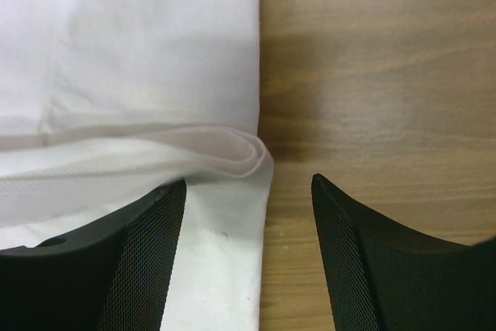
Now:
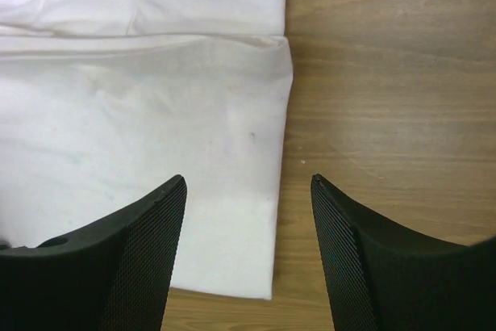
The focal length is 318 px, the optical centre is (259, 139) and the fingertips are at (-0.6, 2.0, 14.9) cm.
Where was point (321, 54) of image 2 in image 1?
[299, 134]
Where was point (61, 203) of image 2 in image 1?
out of view
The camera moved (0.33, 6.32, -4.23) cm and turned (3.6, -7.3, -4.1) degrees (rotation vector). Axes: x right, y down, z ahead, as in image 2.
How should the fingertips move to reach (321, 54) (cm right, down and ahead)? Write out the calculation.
In image 1: (299, 134)
Lens distortion: small
With the camera's turn undone = (299, 134) rotated by (-3.6, 7.3, 4.1) degrees = (341, 159)
Shift in y = 159 - 54 = 105 px
Pixels from centre = 159 - 139 = 20 px
Depth = (focal length × move down - pixels from centre × move ahead) / shift = (318 × 6.32 - 20 × (-4.23)) / 105 = (2009.76 - (-84.6)) / 105 = 2094.36 / 105 = 19.9 cm
Right of the camera = (x - centre x) × depth / focal length = (321 - 259) × 19.9 / 318 = 3.9 cm
Down from the camera = (y - centre y) × depth / focal length = (54 - 139) × 19.9 / 318 = -5.3 cm
Offset = (right, down, depth) - fingertips = (3.9, -5.3, 19.9) - (-0.6, 2.0, 14.9) = (4.5, -7.3, 5.0) cm
Between the fingers? no
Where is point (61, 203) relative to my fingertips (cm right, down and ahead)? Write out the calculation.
In image 1: out of view, so can't triangulate
Estimated depth ≈ 25.1 cm
Right of the camera ≈ -15.8 cm
Down from the camera ≈ 5.1 cm
Offset = (right, down, depth) - fingertips = (-15.8, 5.1, 25.1) - (-0.6, 2.0, 14.9) = (-15.2, 3.1, 10.2) cm
Between the fingers? no
